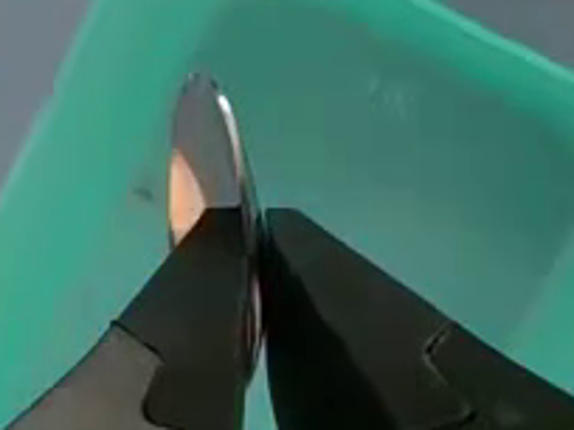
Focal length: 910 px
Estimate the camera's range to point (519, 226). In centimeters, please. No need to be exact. 24
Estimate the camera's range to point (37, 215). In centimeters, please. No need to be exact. 25
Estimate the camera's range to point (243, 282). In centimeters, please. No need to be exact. 8
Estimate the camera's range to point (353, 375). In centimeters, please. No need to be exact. 7
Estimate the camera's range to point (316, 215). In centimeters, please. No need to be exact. 25
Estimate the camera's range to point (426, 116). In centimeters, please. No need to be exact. 24
